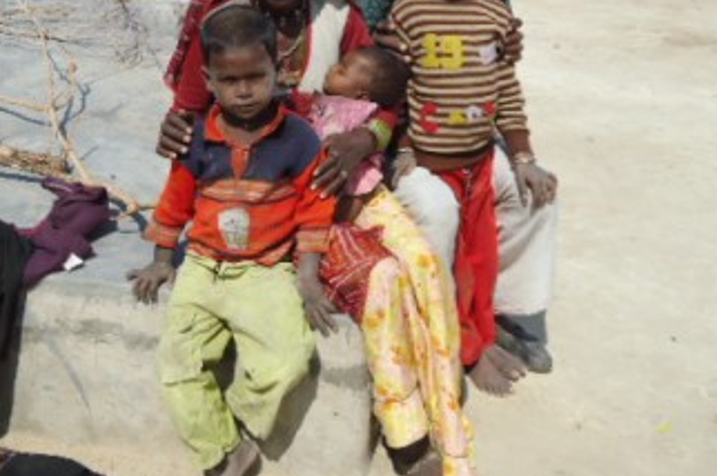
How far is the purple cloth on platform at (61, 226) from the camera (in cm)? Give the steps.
Endpoints: (79, 182), (29, 289)
True size ≈ 35.8 cm
Apparent size = √((79 − 29)² + (289 − 182)²) = 118 px
Focal length ≈ 870 px
Distance = focal length × true size / apparent size = 870 × 35.8 / 118 = 263.9 cm
